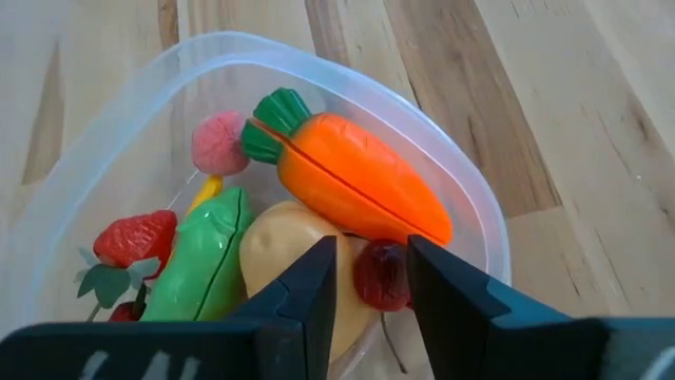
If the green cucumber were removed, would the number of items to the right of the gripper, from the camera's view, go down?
No

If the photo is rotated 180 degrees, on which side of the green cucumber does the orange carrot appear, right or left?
Left

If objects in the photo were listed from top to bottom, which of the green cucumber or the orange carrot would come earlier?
The orange carrot

